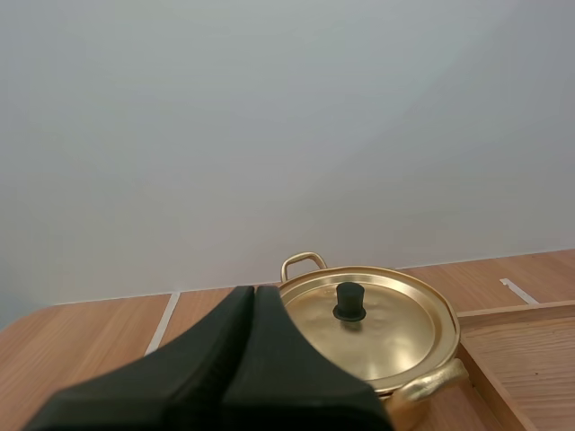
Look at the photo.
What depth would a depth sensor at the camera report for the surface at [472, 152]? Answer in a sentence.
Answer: The camera is separated from the surface at [472, 152] by 46.6 centimeters.
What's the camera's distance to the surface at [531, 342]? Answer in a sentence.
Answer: Seen from the camera, the surface at [531, 342] lies at a depth of 33.8 centimeters.
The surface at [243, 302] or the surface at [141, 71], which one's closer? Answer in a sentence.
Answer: Of the surface at [141, 71] and the surface at [243, 302], the one in front from the camera's view is the surface at [243, 302].
